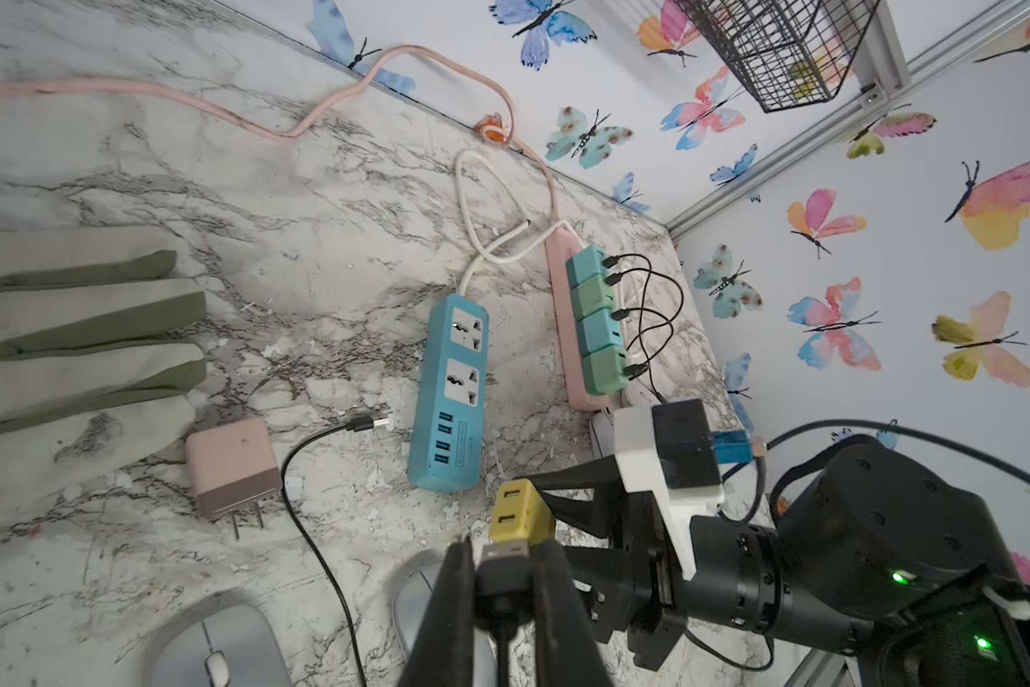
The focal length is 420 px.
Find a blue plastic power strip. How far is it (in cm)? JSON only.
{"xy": [446, 429], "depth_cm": 33.5}
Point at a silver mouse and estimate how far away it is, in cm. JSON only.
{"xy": [227, 651], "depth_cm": 22.2}
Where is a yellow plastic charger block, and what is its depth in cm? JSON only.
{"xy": [521, 517], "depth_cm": 26.1}
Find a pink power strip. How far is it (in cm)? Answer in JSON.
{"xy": [563, 244], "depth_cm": 55.3}
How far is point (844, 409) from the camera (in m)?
0.699
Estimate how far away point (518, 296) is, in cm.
49.6
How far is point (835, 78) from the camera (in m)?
0.658
